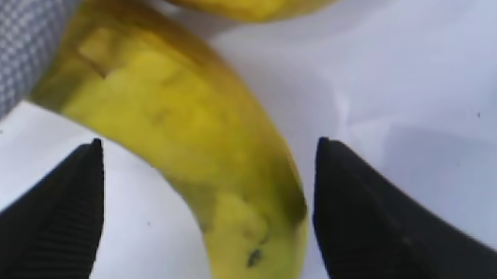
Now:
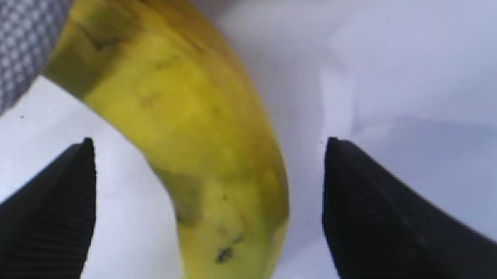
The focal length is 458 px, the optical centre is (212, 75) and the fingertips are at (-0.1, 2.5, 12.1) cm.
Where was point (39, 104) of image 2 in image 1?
[21, 123]
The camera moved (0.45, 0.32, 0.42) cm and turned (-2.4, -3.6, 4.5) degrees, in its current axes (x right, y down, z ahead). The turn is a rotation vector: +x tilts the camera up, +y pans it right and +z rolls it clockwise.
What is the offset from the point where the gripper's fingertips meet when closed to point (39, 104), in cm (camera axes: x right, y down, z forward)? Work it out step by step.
Match in image 1: (21, 123)
Lens distortion: small
Corrected for the turn = (21, 123) rotated by (2.4, 3.6, -4.5) degrees = (58, 116)
Parallax in x = 58 - 39 = 19 px
Pixels from centre = 58 - 212 = -154 px
Depth = (focal length · move right - pixels from centre · move ahead) / parallax = (458 · 0.45 - (-154) · 0.42) / 19 = (206.1 - (-64.68)) / 19 = 270.78 / 19 = 14.3 cm
Right of the camera = (x - centre x) · depth / focal length = (39 - 212) · 14.3 / 458 = -5.4 cm
Down from the camera = (y - centre y) · depth / focal length = (104 - 75) · 14.3 / 458 = 0.9 cm
Offset = (right, down, depth) - fingertips = (-5.4, 0.9, 14.3) - (-0.1, 2.5, 12.1) = (-5.3, -1.6, 2.2) cm
Between the fingers? no
